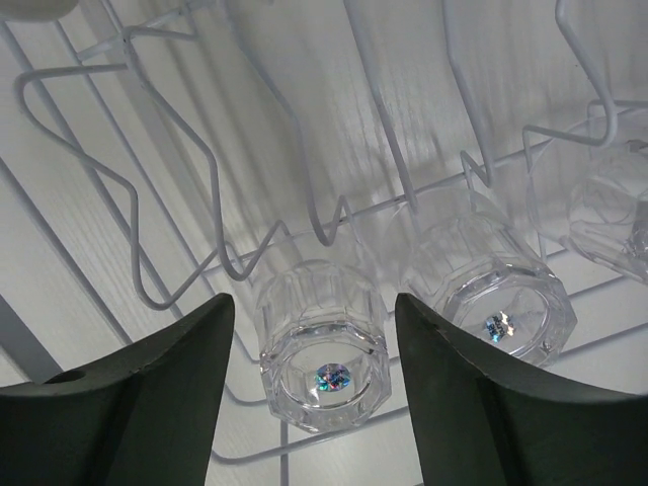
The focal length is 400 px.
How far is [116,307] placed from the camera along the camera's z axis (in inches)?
9.02

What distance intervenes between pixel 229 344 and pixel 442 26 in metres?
0.171

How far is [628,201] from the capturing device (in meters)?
0.140

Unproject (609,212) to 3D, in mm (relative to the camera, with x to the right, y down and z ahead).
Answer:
(107, -13, 147)

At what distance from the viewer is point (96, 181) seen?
0.202 metres

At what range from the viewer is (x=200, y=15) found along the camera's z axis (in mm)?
177

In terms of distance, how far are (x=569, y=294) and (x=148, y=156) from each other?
10.25 inches

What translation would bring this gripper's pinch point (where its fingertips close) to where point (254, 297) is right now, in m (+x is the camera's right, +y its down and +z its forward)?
(-0.037, 0.010, 0.084)

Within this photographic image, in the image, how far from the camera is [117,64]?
18.2cm

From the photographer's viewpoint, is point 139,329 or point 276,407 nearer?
point 276,407

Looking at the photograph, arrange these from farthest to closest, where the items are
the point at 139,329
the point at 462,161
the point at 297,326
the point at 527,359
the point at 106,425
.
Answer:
the point at 139,329, the point at 462,161, the point at 527,359, the point at 297,326, the point at 106,425

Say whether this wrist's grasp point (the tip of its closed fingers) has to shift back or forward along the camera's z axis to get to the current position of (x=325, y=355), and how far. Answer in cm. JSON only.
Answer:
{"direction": "back", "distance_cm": 2.6}

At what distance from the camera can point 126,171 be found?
201 millimetres

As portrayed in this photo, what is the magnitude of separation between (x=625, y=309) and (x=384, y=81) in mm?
217

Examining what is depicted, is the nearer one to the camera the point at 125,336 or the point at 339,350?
the point at 339,350

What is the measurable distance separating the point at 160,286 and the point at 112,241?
35 mm

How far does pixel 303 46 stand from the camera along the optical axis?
0.185 m

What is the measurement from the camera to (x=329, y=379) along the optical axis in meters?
0.124

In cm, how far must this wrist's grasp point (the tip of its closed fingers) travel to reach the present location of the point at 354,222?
8.1

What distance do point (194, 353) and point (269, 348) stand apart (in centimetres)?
2.7

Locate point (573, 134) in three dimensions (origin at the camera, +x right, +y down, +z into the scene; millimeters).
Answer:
(132, -59, 208)

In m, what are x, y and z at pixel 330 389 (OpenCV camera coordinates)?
(0.002, 0.045, 0.124)

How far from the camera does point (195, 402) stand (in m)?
0.102

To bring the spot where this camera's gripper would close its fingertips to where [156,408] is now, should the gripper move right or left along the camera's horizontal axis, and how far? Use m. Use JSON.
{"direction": "left", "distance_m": 0.030}

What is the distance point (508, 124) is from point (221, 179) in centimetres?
15.2

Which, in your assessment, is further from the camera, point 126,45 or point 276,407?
point 126,45

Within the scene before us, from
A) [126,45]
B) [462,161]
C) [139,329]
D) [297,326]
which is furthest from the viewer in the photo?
[139,329]
